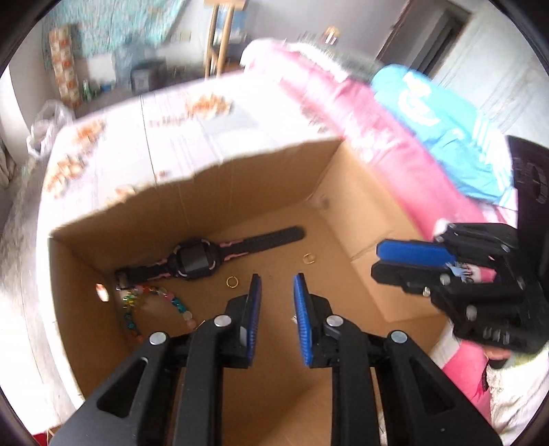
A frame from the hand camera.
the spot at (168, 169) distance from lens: 28.6 cm
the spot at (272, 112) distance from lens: 40.4 cm
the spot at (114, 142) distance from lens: 28.6 cm
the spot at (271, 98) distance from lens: 43.1 cm
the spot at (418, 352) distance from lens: 5.4 cm
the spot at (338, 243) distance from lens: 29.2 cm
